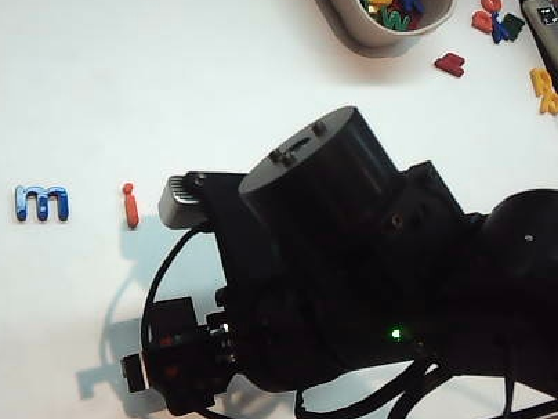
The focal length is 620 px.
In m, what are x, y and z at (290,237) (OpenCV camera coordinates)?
(0.005, 0.011, 0.249)

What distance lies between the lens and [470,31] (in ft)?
2.253

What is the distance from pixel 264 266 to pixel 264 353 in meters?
0.045

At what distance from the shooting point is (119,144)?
0.473m

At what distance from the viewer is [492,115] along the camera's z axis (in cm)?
65.0

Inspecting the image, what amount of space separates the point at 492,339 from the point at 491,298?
1.5 centimetres

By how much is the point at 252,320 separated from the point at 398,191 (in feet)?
0.371

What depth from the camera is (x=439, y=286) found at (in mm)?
240

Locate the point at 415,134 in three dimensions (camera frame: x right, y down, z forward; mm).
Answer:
(127, -70, 597)

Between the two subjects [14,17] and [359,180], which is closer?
[359,180]

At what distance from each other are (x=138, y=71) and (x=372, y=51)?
0.769ft

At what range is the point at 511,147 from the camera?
2.110 feet

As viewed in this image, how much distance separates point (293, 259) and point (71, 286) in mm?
219

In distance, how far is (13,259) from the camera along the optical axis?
410 mm

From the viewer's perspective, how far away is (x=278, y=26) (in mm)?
582

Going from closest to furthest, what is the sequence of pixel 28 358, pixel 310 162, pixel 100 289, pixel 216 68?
pixel 310 162 → pixel 28 358 → pixel 100 289 → pixel 216 68

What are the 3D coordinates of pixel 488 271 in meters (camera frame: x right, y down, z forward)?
(0.074, 0.022, 0.223)

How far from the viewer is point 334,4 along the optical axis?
60.4 cm

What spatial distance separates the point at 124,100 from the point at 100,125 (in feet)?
0.102

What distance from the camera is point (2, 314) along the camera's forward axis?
0.393 meters

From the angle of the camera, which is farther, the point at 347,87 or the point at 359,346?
the point at 347,87

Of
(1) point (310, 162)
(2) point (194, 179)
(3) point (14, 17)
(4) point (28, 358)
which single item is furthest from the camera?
(3) point (14, 17)

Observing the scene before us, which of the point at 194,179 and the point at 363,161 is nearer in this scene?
the point at 363,161
